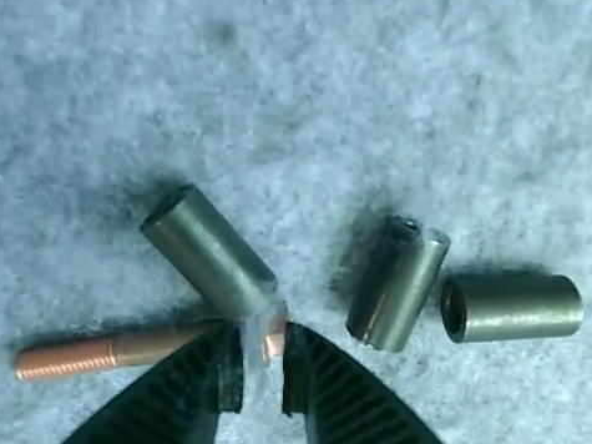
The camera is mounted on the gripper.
Q: how far away is the point at column 292, row 24 from the camera in this shot
In centimetres, please.
A: About 13.5 cm.
Q: Checking: how far is the carpet at column 435, row 74 from my camera right now in centimetres?
A: Around 14.4 cm.
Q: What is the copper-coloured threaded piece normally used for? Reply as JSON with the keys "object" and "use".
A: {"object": "copper-coloured threaded rod or bolt", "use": "fastening parts together by screwing into a matching thread"}
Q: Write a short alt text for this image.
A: Gripper fingers above metal hardware on a pale grey surface.
Q: Does the point at column 289, row 419 appear deeper in the image than the bolt at column 112, row 351?
A: Yes.
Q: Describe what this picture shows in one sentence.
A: Black ridged gripper fingers reach in from the bottom edge over a mottled pale grey surface, where three metal cylinders and a copper-coloured threaded rod are lying.
Q: What's the distance from my viewpoint to the point at column 515, row 289 in centimetres?
A: Its depth is about 15.6 cm.
